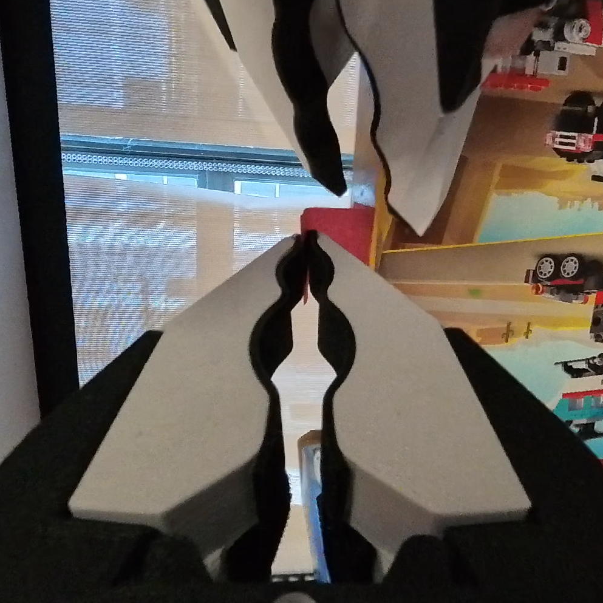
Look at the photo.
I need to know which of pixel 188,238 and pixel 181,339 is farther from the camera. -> pixel 188,238
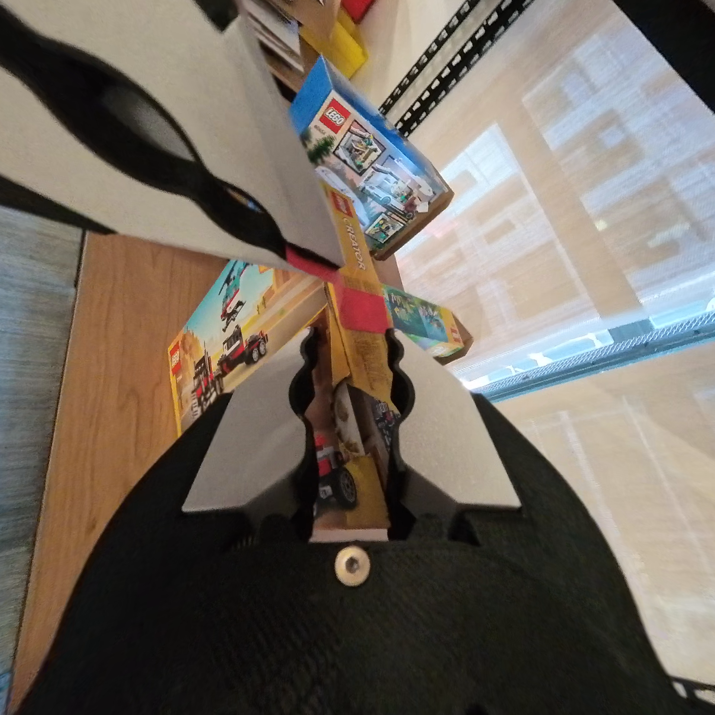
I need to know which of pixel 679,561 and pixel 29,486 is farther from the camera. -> pixel 29,486
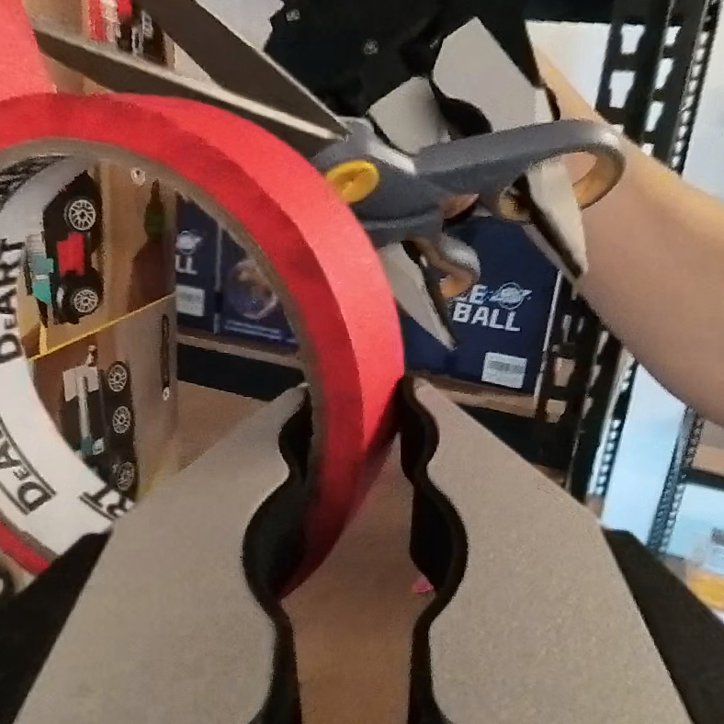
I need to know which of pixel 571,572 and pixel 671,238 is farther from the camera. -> pixel 671,238
